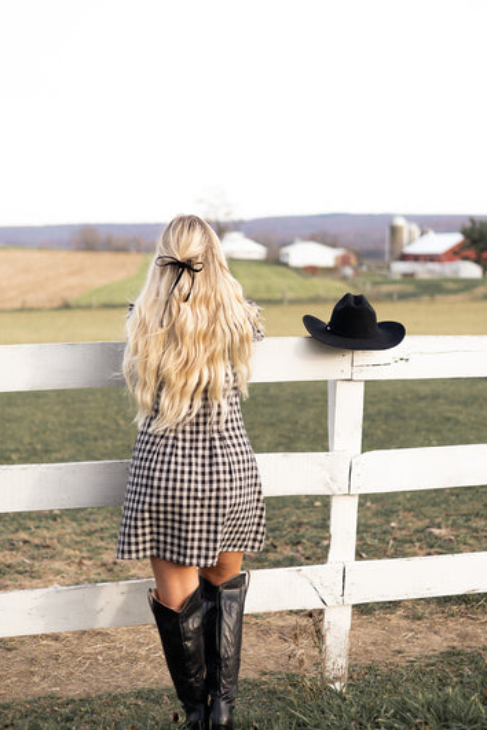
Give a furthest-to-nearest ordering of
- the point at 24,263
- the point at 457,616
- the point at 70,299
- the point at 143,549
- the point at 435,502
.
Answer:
the point at 24,263, the point at 70,299, the point at 435,502, the point at 457,616, the point at 143,549

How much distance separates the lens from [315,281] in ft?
191

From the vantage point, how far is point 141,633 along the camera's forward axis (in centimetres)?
499

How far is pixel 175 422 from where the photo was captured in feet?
10.3

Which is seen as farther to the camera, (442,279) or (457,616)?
(442,279)

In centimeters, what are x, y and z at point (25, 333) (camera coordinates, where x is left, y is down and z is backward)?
(936, -136, -3620)

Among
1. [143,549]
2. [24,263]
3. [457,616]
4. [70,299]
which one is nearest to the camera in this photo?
[143,549]

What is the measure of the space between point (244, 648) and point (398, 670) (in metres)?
0.91

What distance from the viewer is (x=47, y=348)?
348cm

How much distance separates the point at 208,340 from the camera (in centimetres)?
319

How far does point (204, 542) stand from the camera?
124 inches

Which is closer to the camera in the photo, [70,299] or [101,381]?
[101,381]

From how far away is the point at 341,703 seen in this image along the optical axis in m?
3.40

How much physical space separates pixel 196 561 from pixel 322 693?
97 centimetres

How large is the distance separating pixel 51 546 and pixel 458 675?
365 centimetres

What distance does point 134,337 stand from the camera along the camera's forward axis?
3.21m

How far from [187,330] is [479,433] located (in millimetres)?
9934

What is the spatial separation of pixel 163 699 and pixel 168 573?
104 centimetres

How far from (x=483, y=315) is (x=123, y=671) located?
40415 millimetres

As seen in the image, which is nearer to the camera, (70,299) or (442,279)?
(70,299)

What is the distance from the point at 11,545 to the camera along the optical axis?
6760 mm

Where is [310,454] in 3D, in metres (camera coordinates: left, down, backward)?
(-0.30, 0.40, -3.82)

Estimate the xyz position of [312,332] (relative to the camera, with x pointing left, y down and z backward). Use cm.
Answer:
(-30, -14, -361)
